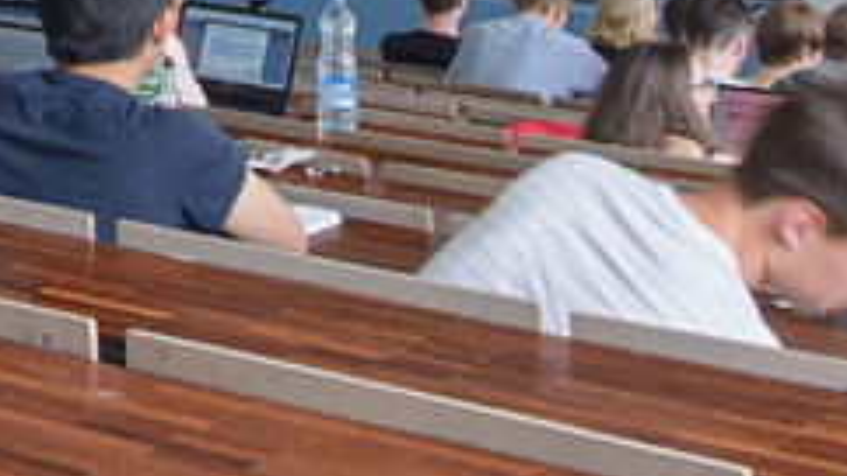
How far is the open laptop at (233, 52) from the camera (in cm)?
499.6
